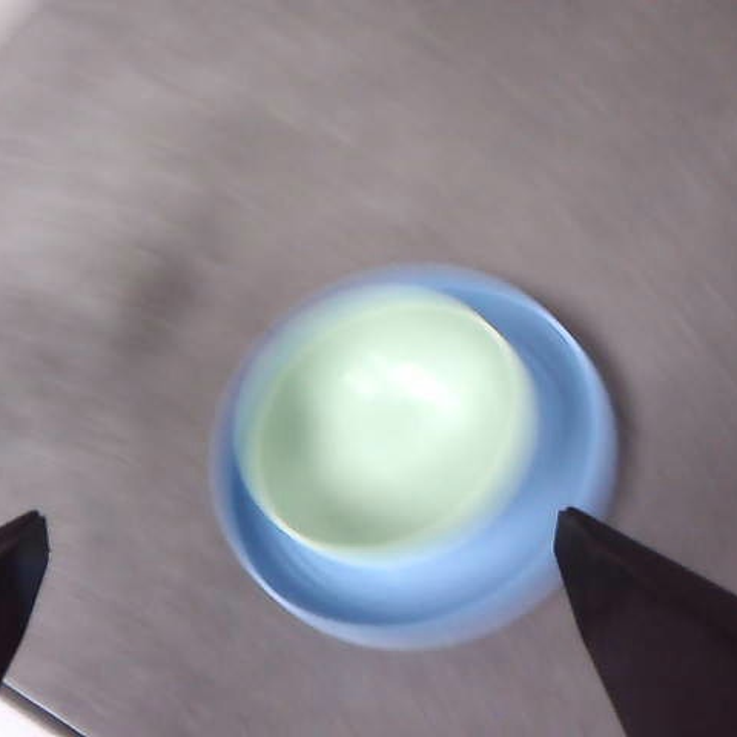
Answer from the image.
(1) If the gripper is at the image centre, which way, left or right, must it move in the image to get away from the plate near (x=489, y=548)?
Solution: left
(2) If something struck the plate near (x=489, y=548) on its right as seen in the photo, would the plate near (x=489, y=548) move toward the edge or the middle of the frame?
Solution: the middle
